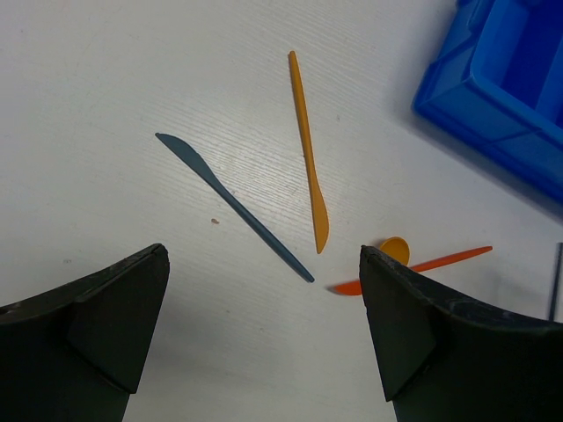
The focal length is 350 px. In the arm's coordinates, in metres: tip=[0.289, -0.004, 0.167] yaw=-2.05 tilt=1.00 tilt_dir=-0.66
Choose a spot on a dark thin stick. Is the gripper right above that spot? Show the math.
Dark thin stick: at (559, 245)
Where the gripper would land: (221, 248)
Error right in the image ≈ 0.381 m
Error up in the image ≈ 0.003 m
Image right, in the arm's axes = (cos(yaw), sin(yaw)) = (cos(-2.05), sin(-2.05)) = (-0.461, -0.887)
Image up, in the arm's axes = (-sin(yaw), cos(yaw)) = (0.887, -0.461)
Move = error right × image right + error up × image up = 0.381 × (-0.461, -0.887) + 0.003 × (0.887, -0.461) = (-0.173, -0.339) m
Target = tip + move = (0.289, -0.004) + (-0.173, -0.339) = (0.116, -0.343) m
Length of the move = √((-0.173)² + (-0.339)²) = 0.381 m
Lined up (within 0.02 m)? 0.381 ≥ 0.02, so no
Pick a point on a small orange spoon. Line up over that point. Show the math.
Small orange spoon: at (353, 287)
Where the gripper would land: (221, 248)
Error right in the image ≈ 0.124 m
Error up in the image ≈ -0.037 m
Image right, in the arm's axes = (cos(yaw), sin(yaw)) = (cos(-2.05), sin(-2.05)) = (-0.461, -0.887)
Image up, in the arm's axes = (-sin(yaw), cos(yaw)) = (0.887, -0.461)
Move = error right × image right + error up × image up = 0.124 × (-0.461, -0.887) + (-0.037) × (0.887, -0.461) = (-0.090, -0.093) m
Target = tip + move = (0.289, -0.004) + (-0.090, -0.093) = (0.199, -0.097) m
Length of the move = √((-0.090)² + (-0.093)²) = 0.129 m
Lined up before the move (within 0.02 m)? 0.129 ≥ 0.02, so no
